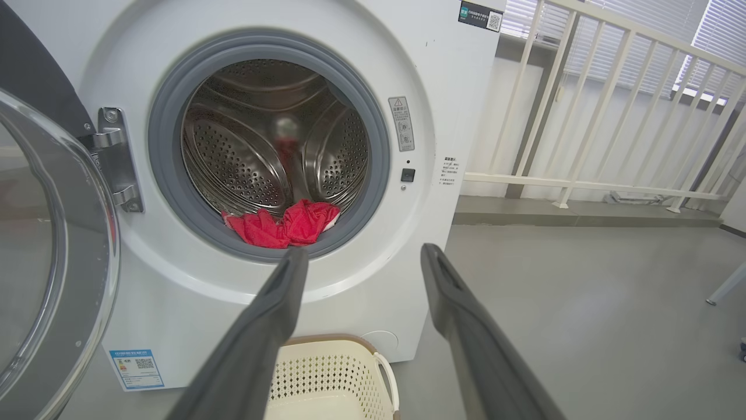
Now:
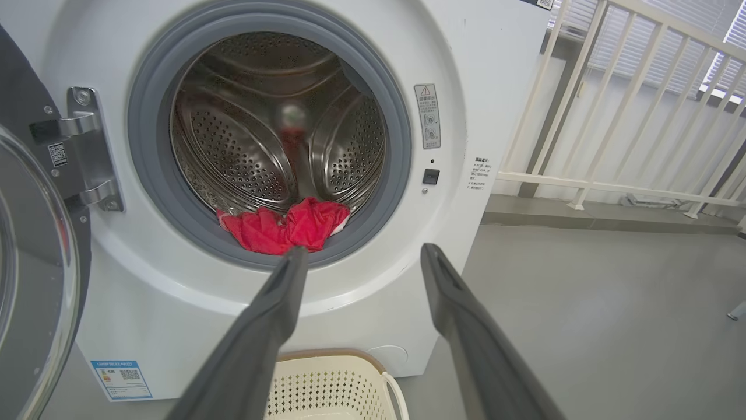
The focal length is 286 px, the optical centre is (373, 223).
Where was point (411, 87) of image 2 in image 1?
[385, 99]
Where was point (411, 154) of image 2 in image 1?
[389, 157]
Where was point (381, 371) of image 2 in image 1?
[374, 354]
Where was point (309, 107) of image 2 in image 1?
[301, 119]
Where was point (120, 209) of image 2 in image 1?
[140, 210]
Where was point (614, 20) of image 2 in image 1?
[586, 28]
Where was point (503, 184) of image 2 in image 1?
[489, 186]
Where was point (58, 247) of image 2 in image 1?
[104, 233]
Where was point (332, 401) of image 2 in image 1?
[330, 385]
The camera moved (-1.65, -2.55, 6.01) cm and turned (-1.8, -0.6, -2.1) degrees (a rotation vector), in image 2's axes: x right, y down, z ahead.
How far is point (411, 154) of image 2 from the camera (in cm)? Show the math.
In image 1: (389, 157)
Lens distortion: small
Corrected for the turn = (389, 157) rotated by (1.8, 0.6, 2.1) degrees = (395, 148)
Parallax in x = 395 - 411 = -16 px
Pixels from centre = 395 - 373 = 22 px
Depth = (focal length × move right - pixels from centre × move ahead) / parallax = (286 × (-1.65) - 22 × 6.01) / (-16) = (-471.9 - 132.22) / (-16) = -604.12 / (-16) = 37.8 cm
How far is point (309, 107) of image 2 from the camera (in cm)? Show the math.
In image 1: (301, 119)
Lens distortion: small
Corrected for the turn = (301, 119) rotated by (1.8, 0.6, 2.1) degrees = (307, 106)
Parallax in x = 307 - 309 = -2 px, too small to triangulate
Depth by eye ≈ 64.9 cm
